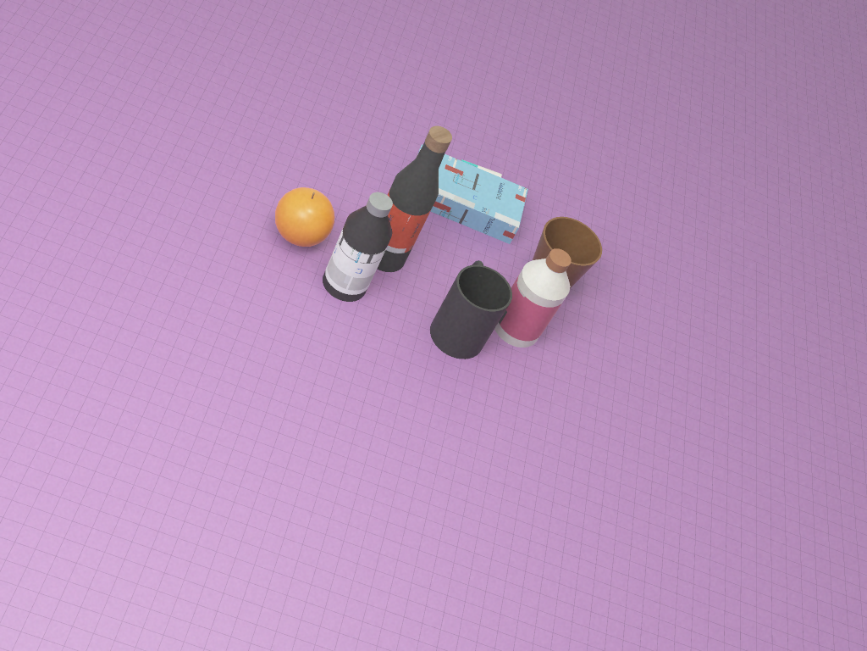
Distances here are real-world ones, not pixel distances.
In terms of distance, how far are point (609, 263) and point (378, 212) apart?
46.8cm

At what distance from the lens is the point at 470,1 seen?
2.092 metres

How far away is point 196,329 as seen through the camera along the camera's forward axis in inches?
57.50

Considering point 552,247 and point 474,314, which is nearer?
point 474,314

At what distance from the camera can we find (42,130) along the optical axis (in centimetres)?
157.4

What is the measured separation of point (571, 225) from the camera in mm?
1693

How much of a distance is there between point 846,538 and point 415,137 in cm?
84.1

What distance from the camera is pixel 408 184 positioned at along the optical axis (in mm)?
1517

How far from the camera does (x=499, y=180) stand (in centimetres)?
176.5

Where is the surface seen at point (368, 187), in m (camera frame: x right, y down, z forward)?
(-0.093, -0.197, 1.716)

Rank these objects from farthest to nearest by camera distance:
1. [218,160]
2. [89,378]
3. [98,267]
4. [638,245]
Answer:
1. [638,245]
2. [218,160]
3. [98,267]
4. [89,378]

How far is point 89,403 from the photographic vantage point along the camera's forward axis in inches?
53.04

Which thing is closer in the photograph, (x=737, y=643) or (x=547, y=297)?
(x=737, y=643)

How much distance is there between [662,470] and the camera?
1575mm

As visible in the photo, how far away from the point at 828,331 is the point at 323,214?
0.833 m

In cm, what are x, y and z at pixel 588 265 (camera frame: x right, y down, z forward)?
(21.3, -8.2, 164.2)

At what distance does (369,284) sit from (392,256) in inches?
2.22

